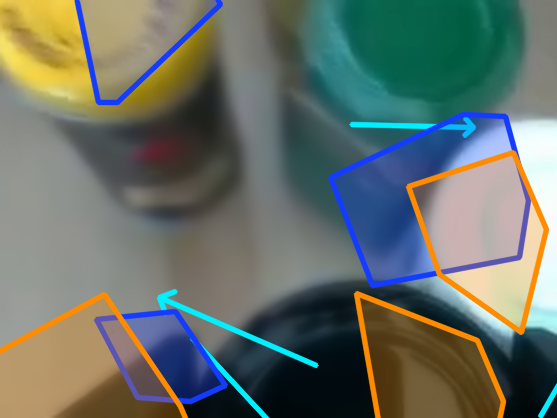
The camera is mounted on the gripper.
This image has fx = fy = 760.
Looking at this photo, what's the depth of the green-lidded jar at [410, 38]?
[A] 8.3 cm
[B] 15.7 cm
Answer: [B]
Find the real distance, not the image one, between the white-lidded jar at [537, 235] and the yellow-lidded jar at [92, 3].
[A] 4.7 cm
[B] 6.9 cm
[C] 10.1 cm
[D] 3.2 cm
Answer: [C]
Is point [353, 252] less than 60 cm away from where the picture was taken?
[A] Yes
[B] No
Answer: [A]
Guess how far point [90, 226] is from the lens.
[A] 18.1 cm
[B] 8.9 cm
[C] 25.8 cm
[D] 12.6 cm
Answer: [C]
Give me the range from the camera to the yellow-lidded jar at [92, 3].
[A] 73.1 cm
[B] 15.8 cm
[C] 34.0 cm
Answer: [B]
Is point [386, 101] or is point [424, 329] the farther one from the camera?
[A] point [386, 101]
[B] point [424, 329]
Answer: [A]
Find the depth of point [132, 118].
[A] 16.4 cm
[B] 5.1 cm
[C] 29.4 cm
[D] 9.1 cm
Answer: [A]
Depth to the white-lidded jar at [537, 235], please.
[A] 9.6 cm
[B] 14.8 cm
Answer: [B]
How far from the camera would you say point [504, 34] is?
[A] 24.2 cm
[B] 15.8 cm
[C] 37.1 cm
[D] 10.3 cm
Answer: [B]
